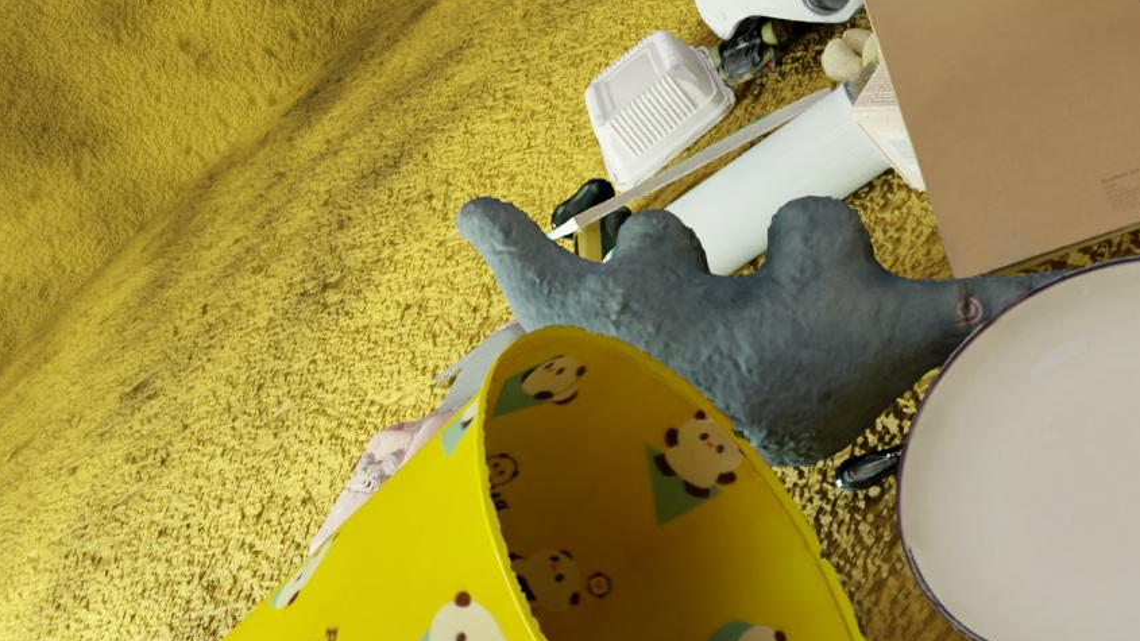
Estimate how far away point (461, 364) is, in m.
1.011
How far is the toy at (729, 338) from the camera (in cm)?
64.1
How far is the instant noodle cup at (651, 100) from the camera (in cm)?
114.6
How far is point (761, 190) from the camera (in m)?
0.828
